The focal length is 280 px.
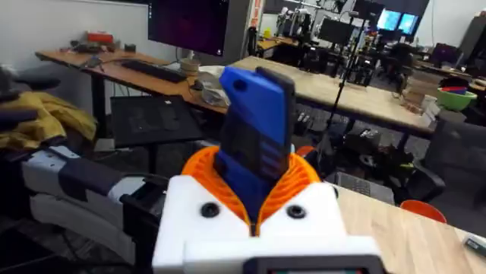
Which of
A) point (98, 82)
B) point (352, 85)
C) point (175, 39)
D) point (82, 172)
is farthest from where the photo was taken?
point (352, 85)

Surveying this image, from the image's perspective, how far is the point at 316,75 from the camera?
2631mm

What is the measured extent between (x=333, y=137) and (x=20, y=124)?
2.38 m

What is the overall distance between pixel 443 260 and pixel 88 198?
0.79 m

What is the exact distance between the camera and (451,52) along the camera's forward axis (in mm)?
4716

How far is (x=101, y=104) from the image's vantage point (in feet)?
7.38

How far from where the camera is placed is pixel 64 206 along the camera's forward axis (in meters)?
0.42

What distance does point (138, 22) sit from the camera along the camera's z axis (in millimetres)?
2525

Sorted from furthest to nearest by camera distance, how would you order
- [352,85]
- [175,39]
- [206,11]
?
1. [352,85]
2. [175,39]
3. [206,11]

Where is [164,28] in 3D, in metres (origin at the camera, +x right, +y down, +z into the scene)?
(-0.571, -0.727, 1.936)

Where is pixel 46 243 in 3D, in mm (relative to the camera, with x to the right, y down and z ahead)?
(-1070, 591, 1487)

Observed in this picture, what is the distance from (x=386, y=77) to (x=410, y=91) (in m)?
2.85

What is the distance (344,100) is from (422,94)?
0.58m

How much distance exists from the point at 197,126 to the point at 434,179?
1138mm

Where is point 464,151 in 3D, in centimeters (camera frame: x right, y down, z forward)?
(116.4, 9.7, 148.2)

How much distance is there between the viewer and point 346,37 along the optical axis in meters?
3.92

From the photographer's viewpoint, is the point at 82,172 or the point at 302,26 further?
the point at 302,26

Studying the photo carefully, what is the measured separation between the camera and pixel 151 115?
1.02 meters

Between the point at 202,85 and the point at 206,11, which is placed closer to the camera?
the point at 202,85

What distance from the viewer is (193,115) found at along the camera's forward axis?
1.07m

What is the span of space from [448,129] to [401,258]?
45.24 inches

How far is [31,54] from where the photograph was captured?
5.764 ft
